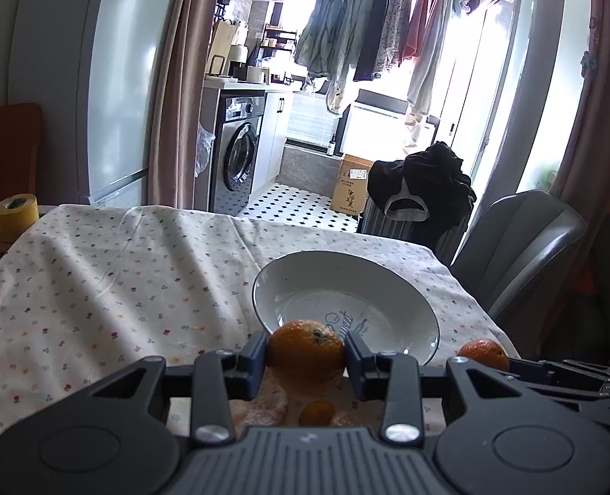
point column 569, row 137 behind point column 167, row 315 (depth): 46.8 cm
distance from camera to point column 445, row 40: 160.3 cm
greater camera distance (point column 532, row 39, point column 96, row 353): Point column 532, row 39
depth reading for point column 273, row 159: 262.3 cm
point column 289, row 485 z-depth: 4.4 cm
